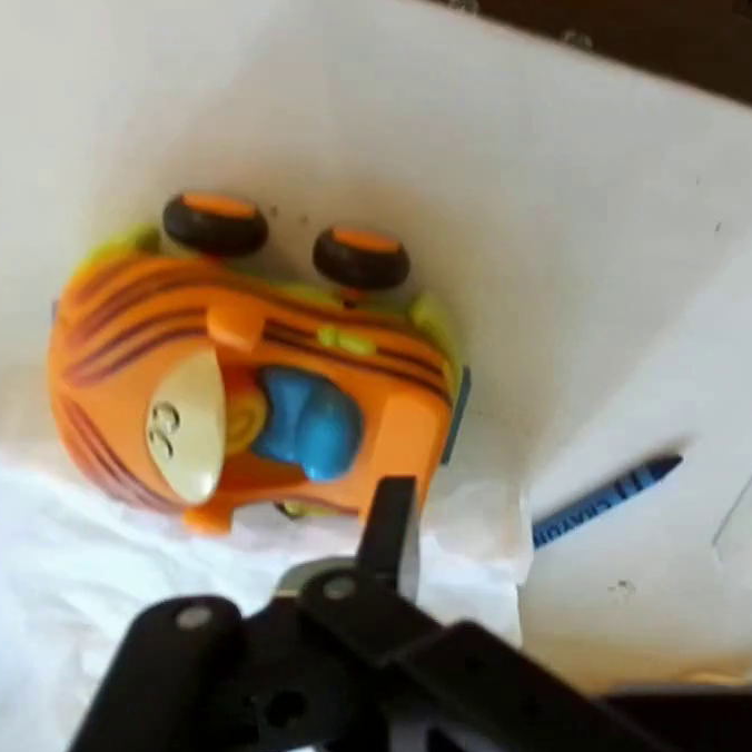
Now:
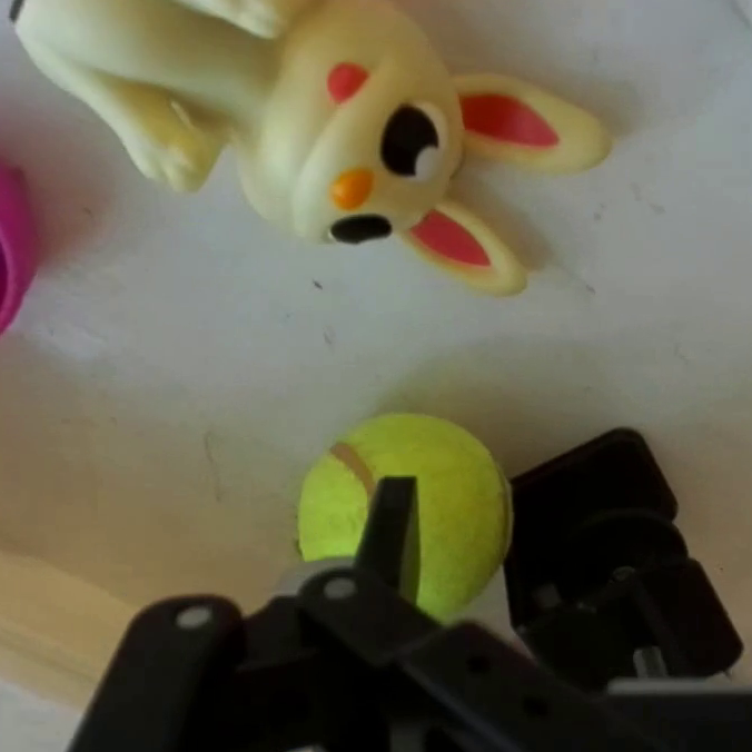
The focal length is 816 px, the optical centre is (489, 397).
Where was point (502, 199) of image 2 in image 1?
hidden
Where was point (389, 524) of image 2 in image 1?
on the gripper
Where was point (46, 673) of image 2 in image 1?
out of view
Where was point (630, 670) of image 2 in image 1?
out of view
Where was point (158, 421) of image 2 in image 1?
out of view
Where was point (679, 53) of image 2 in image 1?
out of view
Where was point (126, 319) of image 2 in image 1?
out of view
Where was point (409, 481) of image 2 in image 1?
on the gripper
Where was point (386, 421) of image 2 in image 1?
out of view
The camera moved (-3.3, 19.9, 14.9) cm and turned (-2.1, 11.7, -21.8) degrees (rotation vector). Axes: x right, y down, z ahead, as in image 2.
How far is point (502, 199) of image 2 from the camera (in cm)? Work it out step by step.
Match in image 1: hidden, so can't triangulate
Estimated depth ≈ 22.7 cm
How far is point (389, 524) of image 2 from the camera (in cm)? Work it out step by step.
Match in image 1: it moves with the camera, so can't triangulate
Estimated depth ≈ 13.5 cm
